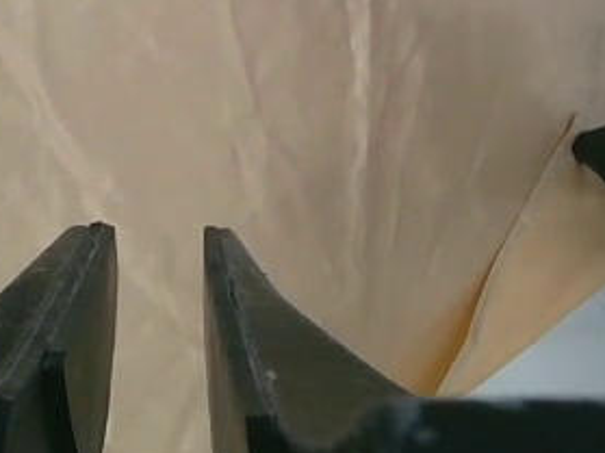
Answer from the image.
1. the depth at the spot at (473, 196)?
Approx. 0.470 m.
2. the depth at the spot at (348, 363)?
Approx. 0.087 m.
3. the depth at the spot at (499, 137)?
Approx. 0.481 m.
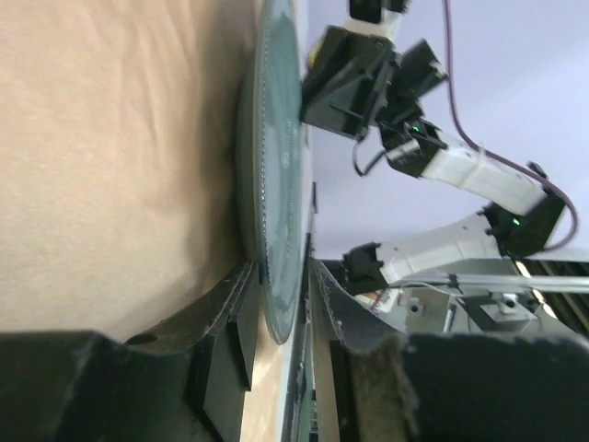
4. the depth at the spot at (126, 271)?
Approx. 0.083 m.
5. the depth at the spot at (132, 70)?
Approx. 0.083 m.
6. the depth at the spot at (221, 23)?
Approx. 0.150 m.
